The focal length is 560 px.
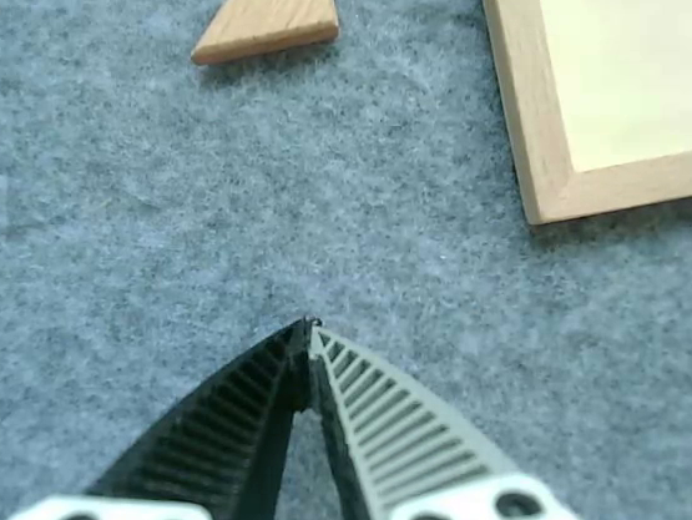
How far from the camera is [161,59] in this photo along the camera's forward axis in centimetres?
13.4

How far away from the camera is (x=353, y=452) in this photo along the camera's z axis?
8.9 centimetres

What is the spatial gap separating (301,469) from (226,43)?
99 millimetres

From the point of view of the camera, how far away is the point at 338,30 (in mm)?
128

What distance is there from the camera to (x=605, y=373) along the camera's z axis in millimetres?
133

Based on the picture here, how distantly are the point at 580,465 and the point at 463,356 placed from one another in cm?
3.7

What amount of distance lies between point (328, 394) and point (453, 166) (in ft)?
0.20

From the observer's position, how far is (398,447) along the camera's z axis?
0.09 metres

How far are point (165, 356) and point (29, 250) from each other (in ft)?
0.13

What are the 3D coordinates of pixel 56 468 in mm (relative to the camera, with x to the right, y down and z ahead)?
(-67, 48, 131)

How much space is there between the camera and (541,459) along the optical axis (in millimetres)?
132

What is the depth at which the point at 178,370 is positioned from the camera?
0.433ft

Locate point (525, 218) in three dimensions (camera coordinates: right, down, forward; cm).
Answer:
(4.2, -1.0, 13.4)

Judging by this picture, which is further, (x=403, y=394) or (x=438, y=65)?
(x=438, y=65)

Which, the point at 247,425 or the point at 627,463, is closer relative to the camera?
the point at 247,425

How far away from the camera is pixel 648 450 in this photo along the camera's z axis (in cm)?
13.3
